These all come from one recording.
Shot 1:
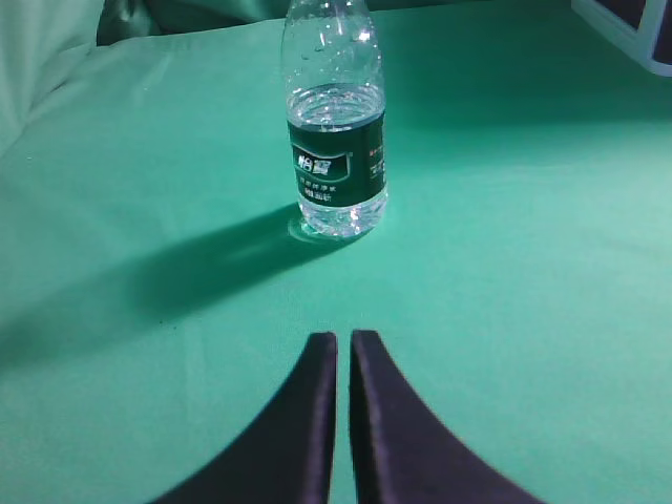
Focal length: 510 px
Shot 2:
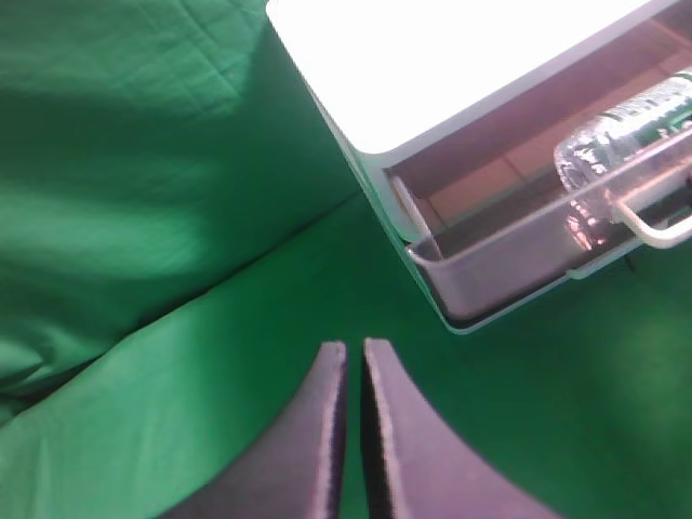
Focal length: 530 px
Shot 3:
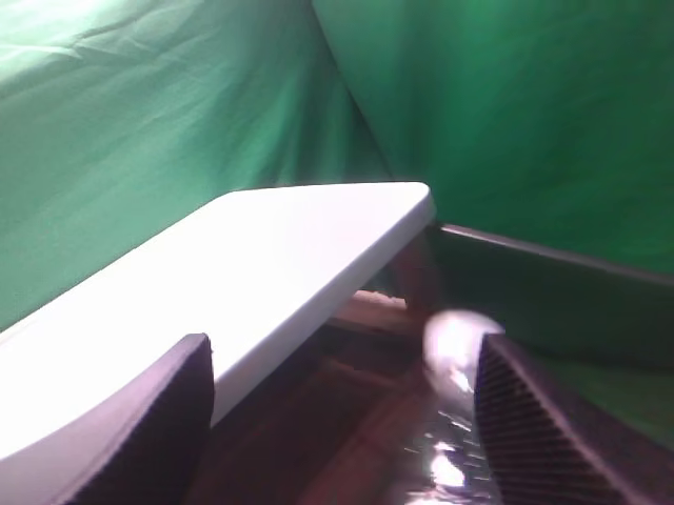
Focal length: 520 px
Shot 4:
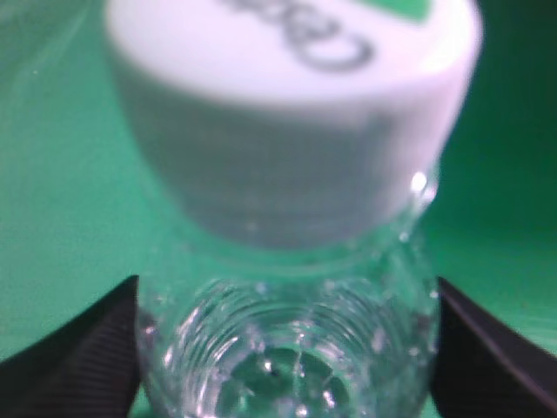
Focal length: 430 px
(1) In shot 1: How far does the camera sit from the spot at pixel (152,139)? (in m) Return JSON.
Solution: {"value_m": 0.481}
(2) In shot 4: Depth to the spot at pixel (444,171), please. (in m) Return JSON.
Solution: {"value_m": 0.274}
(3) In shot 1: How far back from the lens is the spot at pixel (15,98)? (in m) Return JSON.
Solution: {"value_m": 0.513}
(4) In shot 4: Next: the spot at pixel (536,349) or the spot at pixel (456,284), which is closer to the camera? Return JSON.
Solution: {"value": "spot at pixel (536,349)"}
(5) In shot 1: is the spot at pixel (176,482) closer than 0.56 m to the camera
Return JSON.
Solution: {"value": true}
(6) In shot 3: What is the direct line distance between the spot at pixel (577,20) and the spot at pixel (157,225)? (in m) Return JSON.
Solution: {"value_m": 0.411}
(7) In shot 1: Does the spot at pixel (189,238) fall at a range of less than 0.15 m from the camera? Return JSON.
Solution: {"value": false}
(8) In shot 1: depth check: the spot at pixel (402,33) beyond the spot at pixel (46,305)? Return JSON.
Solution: {"value": true}
